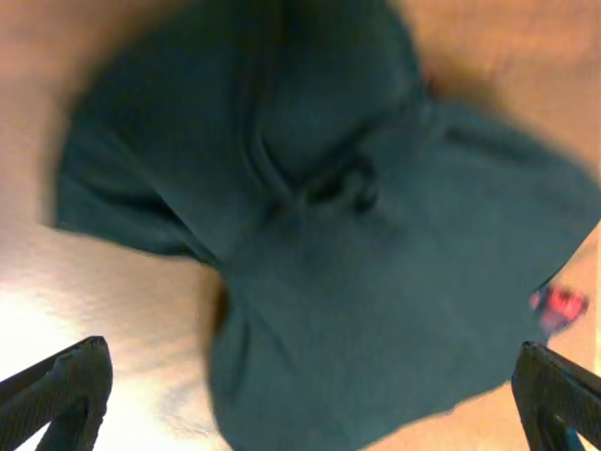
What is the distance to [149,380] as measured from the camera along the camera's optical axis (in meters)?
0.244

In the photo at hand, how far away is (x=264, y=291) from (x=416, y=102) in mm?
136

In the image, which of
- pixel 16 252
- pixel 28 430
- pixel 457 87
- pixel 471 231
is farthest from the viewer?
pixel 457 87

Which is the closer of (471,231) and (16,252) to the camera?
(16,252)

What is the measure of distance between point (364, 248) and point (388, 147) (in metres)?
0.058

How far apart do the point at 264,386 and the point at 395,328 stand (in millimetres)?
88

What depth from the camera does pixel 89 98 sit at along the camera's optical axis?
212 millimetres

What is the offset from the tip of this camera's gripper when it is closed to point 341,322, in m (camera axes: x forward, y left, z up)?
(0.144, -0.022, -0.023)

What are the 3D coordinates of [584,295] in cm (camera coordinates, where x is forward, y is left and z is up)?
(44.5, -31.9, -7.8)

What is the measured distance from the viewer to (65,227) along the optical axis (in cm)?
21.5

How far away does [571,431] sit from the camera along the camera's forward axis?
0.076 m

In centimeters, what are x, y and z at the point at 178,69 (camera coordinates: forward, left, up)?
(22.0, 6.6, 8.4)

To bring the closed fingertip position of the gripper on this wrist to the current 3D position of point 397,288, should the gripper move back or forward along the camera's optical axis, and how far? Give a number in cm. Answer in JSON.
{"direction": "forward", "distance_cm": 14.6}

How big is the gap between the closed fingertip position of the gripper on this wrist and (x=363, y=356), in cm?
16.6

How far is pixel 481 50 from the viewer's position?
13.13 inches

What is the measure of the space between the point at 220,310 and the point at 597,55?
45.0 centimetres

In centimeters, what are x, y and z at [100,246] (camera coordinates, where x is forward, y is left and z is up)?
(22.4, 10.9, -1.1)

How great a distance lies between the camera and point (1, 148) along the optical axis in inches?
7.85

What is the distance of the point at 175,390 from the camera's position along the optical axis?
0.827ft

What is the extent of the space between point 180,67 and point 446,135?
0.152m

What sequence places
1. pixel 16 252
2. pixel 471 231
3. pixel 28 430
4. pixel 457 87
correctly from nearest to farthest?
pixel 28 430 < pixel 16 252 < pixel 471 231 < pixel 457 87

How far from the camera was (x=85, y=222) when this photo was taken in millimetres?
219

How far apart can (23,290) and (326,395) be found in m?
0.180

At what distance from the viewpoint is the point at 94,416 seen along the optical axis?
0.289 feet

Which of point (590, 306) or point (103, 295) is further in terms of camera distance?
point (590, 306)

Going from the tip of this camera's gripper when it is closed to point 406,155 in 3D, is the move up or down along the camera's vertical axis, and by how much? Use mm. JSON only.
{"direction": "up", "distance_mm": 73}

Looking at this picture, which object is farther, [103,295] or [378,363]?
[378,363]
